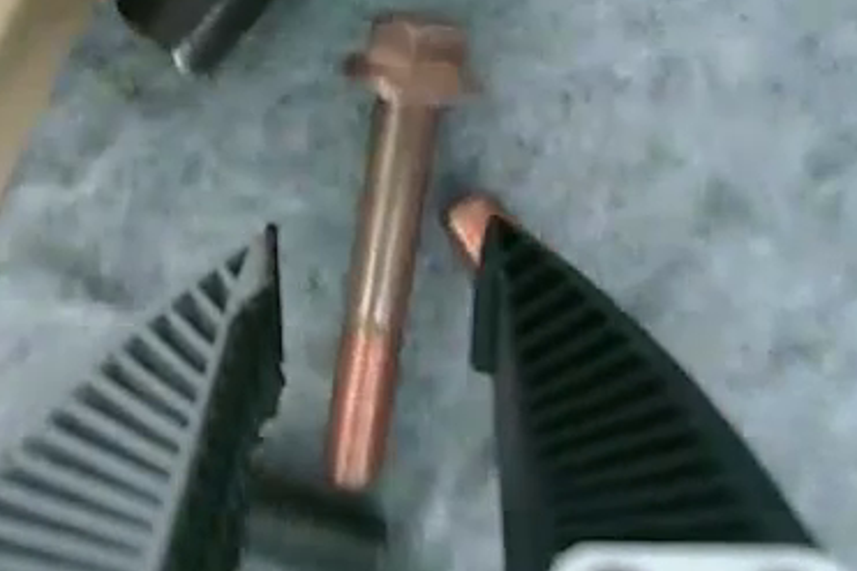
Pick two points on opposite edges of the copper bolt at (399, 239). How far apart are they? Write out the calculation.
True span: about 6.7 cm
Edges: (389, 428), (411, 17)
Span in the image = sqrt((411 - 389)^2 + (428 - 17)^2) = 412 px
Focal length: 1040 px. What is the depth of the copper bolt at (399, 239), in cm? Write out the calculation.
Depth = focal length * true span / span in the image = 1040 * 6.7 / 412 = 16.9 cm
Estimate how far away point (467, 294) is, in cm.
17.5
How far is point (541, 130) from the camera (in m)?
0.169
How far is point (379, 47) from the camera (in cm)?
15.9
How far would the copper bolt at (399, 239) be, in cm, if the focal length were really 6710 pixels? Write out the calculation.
Depth = focal length * true span / span in the image = 6710 * 6.7 / 412 = 109.1 cm
